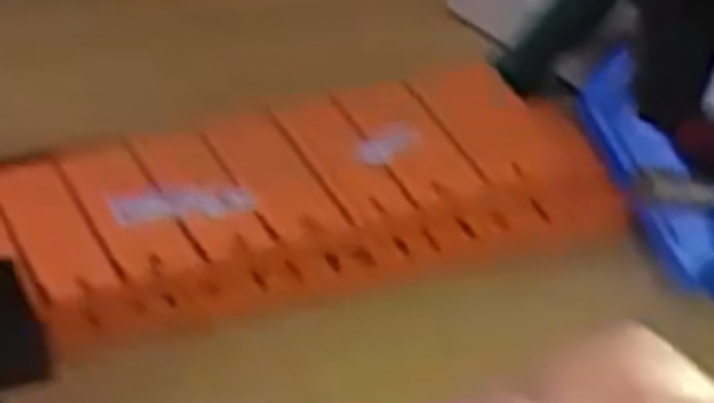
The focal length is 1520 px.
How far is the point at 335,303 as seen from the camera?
2.003 ft

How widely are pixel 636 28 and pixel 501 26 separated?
9.2 centimetres

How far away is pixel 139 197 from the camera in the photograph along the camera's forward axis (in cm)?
61.7

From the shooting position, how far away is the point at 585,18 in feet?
2.32

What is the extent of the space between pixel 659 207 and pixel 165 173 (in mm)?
198

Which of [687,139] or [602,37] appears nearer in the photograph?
[687,139]

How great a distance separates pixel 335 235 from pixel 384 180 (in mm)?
41

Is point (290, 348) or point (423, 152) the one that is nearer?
point (290, 348)

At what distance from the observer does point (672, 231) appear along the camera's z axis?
0.59 meters

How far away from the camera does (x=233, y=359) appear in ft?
1.93

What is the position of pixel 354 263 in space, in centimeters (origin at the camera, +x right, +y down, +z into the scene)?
(-0.1, 2.5, 60.8)

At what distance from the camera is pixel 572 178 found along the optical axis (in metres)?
0.65

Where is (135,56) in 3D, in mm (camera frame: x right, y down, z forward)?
(-109, -71, 748)

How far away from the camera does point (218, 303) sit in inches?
23.38

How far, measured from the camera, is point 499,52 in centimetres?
74.6

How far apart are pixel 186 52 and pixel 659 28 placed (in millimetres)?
227

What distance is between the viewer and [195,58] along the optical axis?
0.75 meters

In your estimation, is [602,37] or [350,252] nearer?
[350,252]

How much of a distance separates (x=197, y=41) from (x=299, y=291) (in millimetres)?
193

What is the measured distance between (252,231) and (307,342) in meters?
0.05

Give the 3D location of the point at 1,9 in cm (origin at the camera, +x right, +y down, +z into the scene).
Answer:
(-17.9, -9.6, 76.4)
